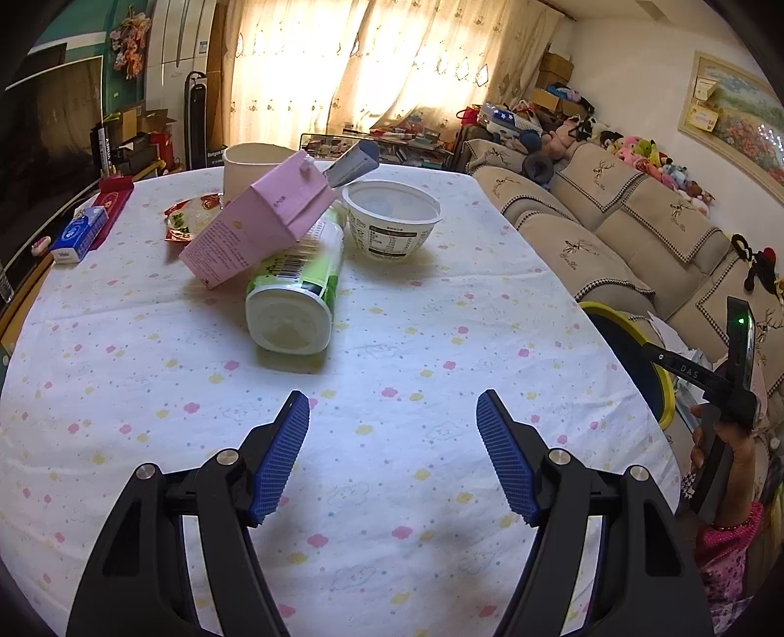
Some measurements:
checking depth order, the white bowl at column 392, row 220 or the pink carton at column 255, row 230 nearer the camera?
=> The pink carton.
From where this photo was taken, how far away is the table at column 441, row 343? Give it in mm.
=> 213 mm.
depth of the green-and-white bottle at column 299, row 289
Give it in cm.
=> 14.6 cm.
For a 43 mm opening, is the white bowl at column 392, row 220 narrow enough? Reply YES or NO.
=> NO.
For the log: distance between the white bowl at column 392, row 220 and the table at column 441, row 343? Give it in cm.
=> 10.1 cm.
